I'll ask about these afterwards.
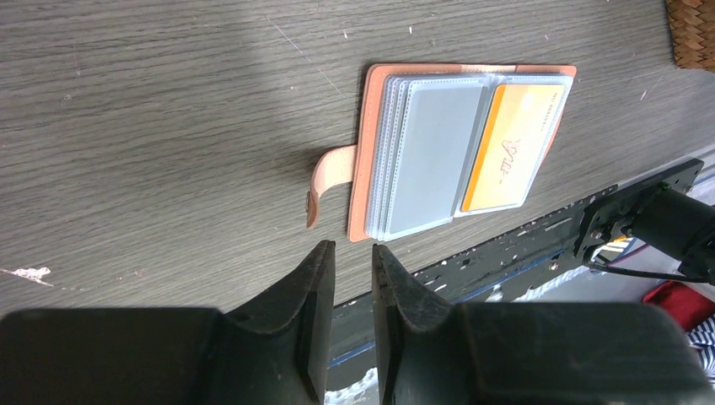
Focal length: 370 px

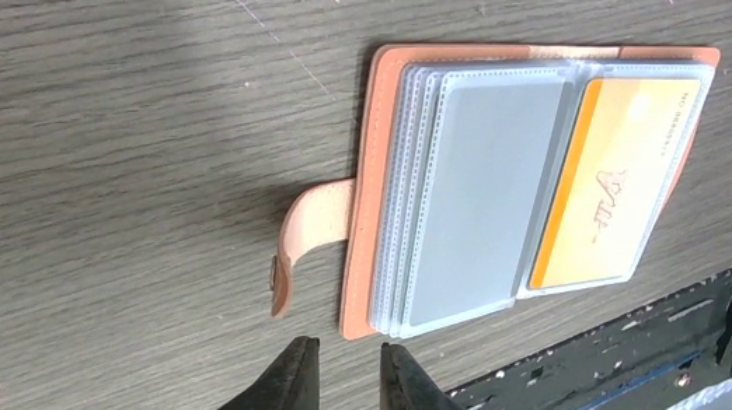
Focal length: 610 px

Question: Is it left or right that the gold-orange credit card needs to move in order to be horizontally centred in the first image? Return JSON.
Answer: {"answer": "left"}

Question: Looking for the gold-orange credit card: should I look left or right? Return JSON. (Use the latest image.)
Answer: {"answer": "right"}

